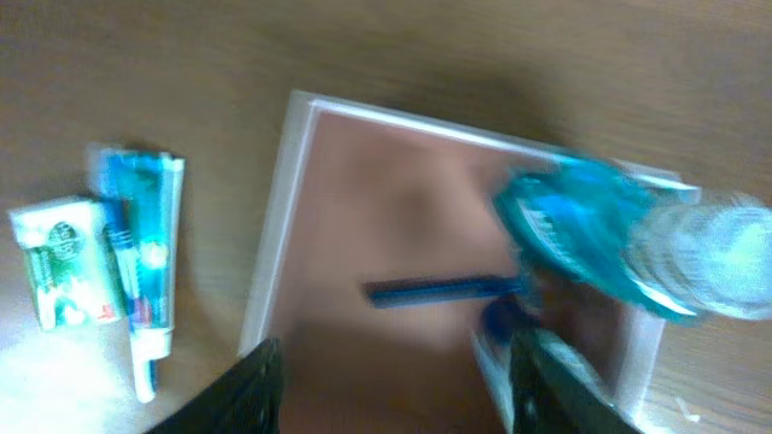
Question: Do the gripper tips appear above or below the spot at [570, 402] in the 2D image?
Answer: above

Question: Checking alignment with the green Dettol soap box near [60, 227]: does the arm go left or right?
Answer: left

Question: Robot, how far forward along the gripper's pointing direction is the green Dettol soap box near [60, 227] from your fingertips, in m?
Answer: 0.174

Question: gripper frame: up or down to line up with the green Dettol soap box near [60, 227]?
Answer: down

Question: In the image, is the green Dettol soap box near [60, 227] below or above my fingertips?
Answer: above

